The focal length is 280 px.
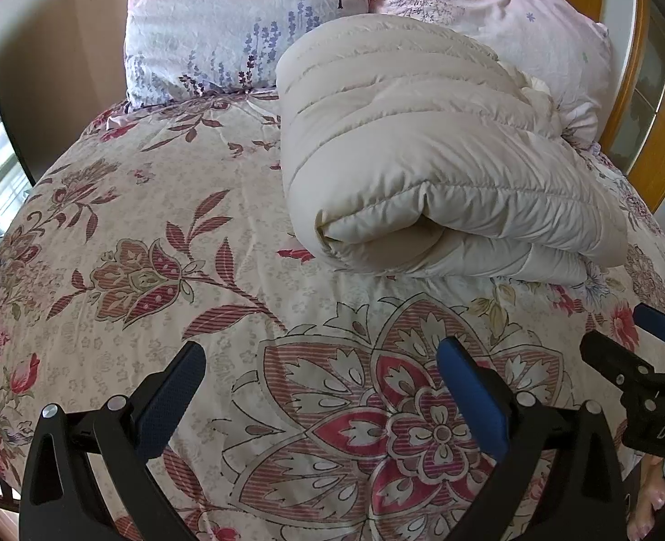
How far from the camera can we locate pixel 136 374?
4.85 inches

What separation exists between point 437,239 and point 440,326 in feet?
0.174

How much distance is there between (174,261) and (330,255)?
4.60 inches

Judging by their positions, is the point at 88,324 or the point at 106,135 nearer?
the point at 88,324

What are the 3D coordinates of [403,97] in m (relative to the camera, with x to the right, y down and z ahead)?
(0.038, -0.088, 0.122)

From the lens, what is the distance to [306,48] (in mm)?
191

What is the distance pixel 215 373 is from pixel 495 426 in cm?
13.1

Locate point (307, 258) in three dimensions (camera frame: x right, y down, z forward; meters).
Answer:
(-0.016, -0.008, 0.178)

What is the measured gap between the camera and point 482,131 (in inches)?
4.14

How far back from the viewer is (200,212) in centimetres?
19.4

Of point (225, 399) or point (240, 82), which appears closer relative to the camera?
point (225, 399)

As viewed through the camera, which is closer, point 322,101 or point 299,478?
point 299,478

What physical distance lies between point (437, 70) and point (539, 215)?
0.109 m

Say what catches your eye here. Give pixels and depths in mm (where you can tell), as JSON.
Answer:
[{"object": "bedspread", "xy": [140, 238], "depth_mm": 177}, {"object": "plain beige wall", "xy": [59, 56]}]

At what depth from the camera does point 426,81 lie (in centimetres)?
12.9

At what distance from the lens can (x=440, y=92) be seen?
0.122 metres

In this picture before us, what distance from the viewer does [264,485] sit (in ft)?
0.337

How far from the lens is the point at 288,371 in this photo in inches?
5.42
